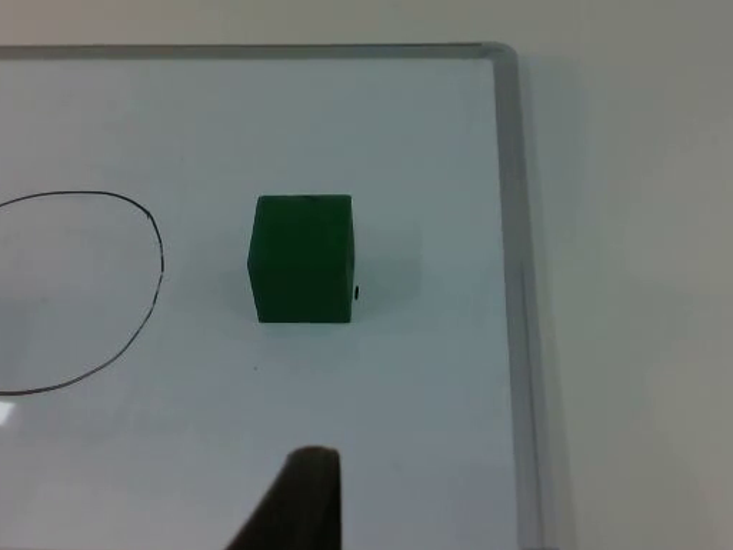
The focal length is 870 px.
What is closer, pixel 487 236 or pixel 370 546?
pixel 370 546

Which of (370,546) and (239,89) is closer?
(370,546)

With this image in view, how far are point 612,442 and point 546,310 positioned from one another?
0.081 metres

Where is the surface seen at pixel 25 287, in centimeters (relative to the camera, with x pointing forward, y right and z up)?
(49.1, -19.0, -0.7)

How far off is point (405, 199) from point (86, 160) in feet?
0.676

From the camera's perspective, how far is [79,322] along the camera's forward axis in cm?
47.3

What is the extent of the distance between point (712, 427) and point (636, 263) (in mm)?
104

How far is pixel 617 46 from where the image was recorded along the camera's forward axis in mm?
602

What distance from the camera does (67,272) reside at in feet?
1.628

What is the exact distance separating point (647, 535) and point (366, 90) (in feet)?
1.101

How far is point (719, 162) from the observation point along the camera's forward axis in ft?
1.719

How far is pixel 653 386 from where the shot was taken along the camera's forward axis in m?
0.428

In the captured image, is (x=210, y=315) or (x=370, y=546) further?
(x=210, y=315)

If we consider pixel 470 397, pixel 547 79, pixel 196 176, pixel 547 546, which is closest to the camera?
pixel 547 546

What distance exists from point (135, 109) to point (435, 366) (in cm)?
28.8

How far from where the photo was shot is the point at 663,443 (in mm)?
408

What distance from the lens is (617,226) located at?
1.631 feet

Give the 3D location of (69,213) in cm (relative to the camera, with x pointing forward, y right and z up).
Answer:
(52.7, -17.8, 3.7)

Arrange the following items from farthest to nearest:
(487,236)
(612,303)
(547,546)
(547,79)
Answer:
(547,79), (487,236), (612,303), (547,546)

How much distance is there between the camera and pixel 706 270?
0.472m

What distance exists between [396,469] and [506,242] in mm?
154

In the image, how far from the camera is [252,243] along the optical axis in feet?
1.422

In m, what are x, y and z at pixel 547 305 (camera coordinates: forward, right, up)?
(0.464, 0.097, -0.016)
